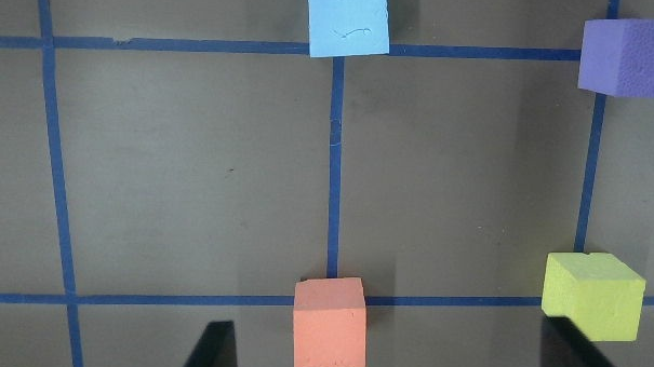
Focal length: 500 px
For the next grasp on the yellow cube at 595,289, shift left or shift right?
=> right
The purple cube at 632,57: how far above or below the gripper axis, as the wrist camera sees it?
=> up: 102 mm
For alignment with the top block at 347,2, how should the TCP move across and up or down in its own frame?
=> left: 13 mm, up: 141 mm
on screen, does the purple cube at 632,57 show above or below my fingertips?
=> above
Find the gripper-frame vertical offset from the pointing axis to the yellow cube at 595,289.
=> down: 92 mm
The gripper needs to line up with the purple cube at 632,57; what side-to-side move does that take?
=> right: 204 mm
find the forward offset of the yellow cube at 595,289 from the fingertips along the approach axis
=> 260 mm
